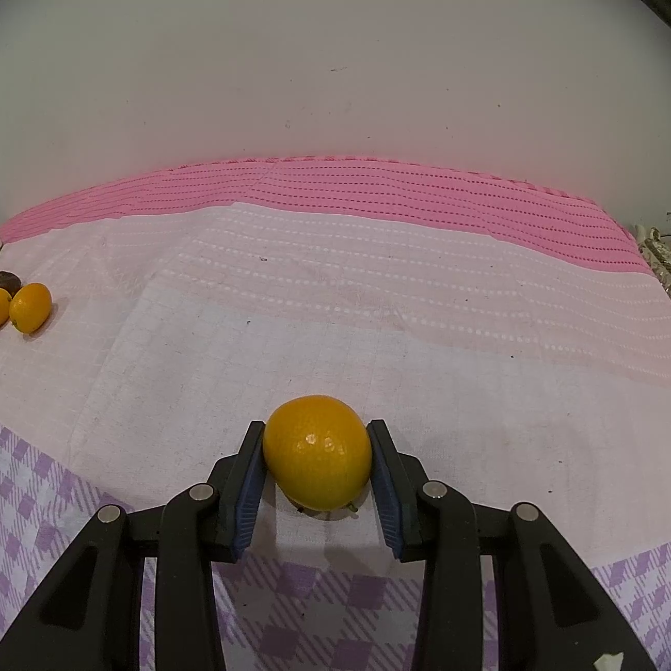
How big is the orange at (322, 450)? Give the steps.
Real span ≈ 3.5 cm
Edge pixels: (268, 469), (367, 436)
Span in pixels = √((367 − 268)² + (469 − 436)²) = 104 px
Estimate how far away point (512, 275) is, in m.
0.200
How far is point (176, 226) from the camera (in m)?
0.251
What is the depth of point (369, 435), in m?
0.112
